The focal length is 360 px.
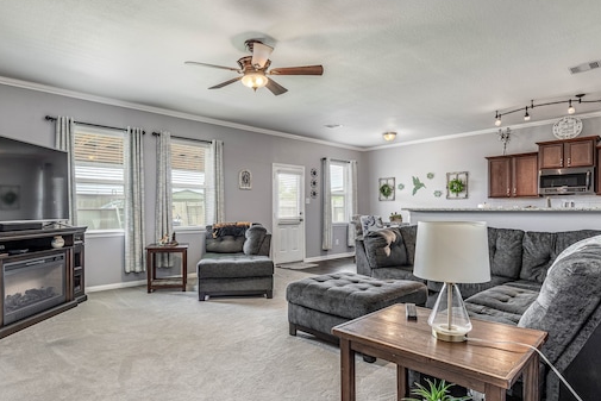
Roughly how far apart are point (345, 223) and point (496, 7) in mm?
5995

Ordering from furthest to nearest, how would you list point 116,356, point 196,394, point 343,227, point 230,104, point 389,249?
point 343,227
point 230,104
point 389,249
point 116,356
point 196,394

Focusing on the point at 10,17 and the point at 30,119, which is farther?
the point at 30,119

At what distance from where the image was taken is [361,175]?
353 inches

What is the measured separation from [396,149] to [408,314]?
24.1 feet

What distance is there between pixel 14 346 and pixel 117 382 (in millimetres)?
1298

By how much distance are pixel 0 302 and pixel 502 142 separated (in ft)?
25.8

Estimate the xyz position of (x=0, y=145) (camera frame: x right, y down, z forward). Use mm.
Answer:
(-2873, -518, 3374)

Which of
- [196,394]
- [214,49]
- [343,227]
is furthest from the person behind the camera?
[343,227]

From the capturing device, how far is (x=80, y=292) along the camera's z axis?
165 inches

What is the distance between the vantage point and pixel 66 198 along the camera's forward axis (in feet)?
13.8

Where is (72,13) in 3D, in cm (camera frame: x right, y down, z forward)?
(-179, -145, 282)

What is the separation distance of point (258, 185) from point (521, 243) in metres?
4.42

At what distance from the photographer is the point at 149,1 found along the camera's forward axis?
8.80 ft

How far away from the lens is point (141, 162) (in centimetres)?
509

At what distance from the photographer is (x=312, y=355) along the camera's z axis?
2675 millimetres

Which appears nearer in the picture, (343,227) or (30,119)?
(30,119)

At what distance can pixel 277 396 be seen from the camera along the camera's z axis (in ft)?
6.77

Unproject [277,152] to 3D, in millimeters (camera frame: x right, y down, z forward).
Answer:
(-457, -934, 7174)

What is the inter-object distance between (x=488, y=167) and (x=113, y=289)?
6.91 meters

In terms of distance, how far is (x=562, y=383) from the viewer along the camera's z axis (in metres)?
1.52

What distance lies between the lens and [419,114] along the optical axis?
6.06 metres

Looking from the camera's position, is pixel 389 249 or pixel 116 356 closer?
pixel 116 356
